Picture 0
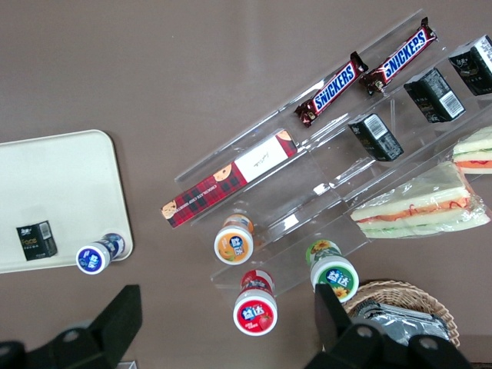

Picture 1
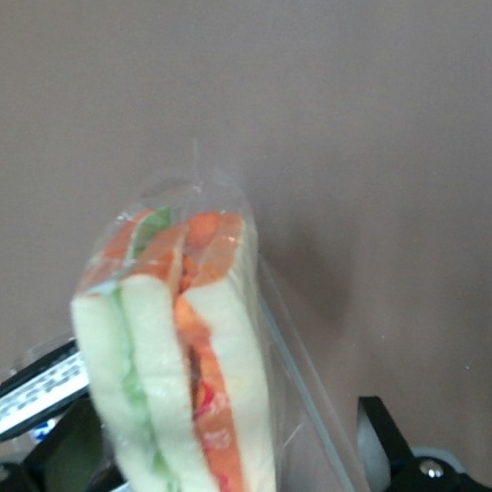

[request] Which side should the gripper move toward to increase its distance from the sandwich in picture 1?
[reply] Right.
